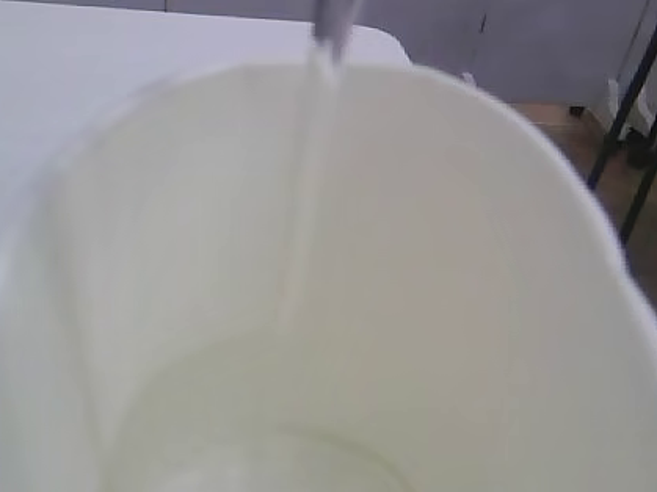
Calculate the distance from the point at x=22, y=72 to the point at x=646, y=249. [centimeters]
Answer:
Around 154.1 centimeters, point to point.
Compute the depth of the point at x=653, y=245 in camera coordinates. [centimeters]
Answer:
172.3 centimeters or so.
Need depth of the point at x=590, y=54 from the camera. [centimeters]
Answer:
That's 194.8 centimeters.
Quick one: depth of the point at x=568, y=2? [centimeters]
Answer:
Roughly 183.7 centimeters from the viewpoint.
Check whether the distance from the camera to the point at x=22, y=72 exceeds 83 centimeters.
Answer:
No
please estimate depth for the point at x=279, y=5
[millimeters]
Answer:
Depth: 1497 millimeters.
